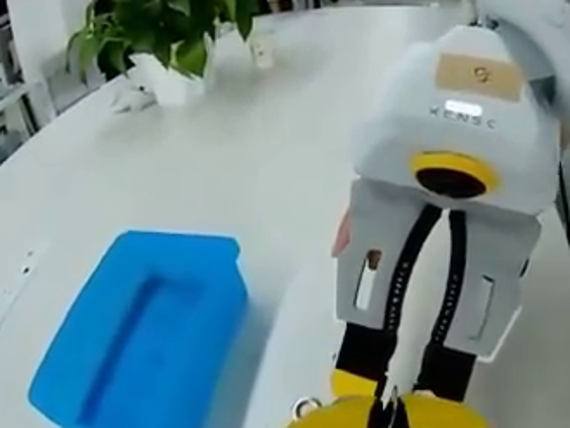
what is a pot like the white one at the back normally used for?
it's normally used for holding and growing a plant.

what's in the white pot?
a green leafy plant

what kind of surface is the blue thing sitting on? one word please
table

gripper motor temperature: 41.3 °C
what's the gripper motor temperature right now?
the gripper motor is at 41.3 °C.

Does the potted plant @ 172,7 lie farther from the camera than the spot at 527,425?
Yep

